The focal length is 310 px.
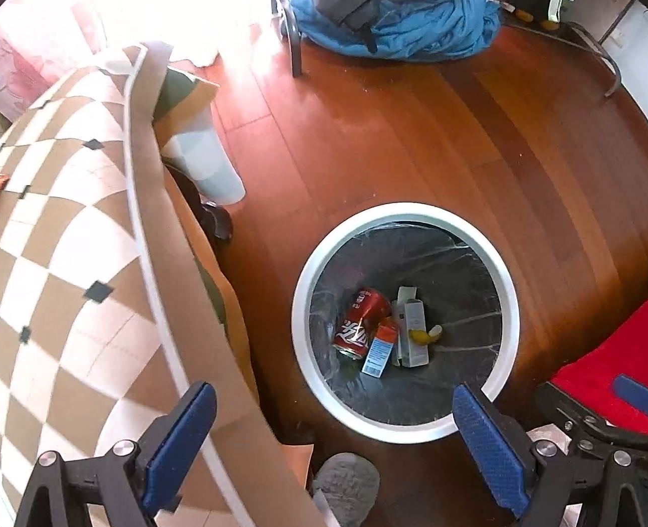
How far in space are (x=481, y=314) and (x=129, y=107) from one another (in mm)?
458

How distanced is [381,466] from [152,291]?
532 mm

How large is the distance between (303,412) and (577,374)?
0.523 metres

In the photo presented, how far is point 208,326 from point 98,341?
76 mm

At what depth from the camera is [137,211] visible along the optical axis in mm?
187

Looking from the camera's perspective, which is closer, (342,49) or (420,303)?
(420,303)

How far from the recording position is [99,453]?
110 mm

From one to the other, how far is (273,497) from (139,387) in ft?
0.334

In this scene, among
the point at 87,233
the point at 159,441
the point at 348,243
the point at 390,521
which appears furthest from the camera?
the point at 390,521

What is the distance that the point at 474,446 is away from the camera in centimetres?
7.7

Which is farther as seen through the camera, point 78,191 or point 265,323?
point 265,323

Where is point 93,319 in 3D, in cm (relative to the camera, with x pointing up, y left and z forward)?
(-2.6, 12.6, 13.0)

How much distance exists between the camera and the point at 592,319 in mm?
539

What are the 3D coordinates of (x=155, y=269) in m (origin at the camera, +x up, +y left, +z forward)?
(-0.001, 0.109, 0.177)

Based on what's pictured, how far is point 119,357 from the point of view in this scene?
12.9 cm

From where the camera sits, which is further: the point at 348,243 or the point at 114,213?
the point at 348,243

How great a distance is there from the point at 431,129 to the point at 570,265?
1.564 feet

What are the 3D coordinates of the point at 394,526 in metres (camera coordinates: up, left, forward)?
(-0.537, -0.144, 0.445)

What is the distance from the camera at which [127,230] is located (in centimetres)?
16.9

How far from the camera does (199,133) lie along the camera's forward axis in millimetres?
424

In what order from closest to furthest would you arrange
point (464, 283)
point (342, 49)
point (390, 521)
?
1. point (464, 283)
2. point (390, 521)
3. point (342, 49)

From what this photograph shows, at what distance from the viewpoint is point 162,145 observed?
1.211 ft

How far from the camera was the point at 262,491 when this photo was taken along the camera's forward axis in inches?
5.59
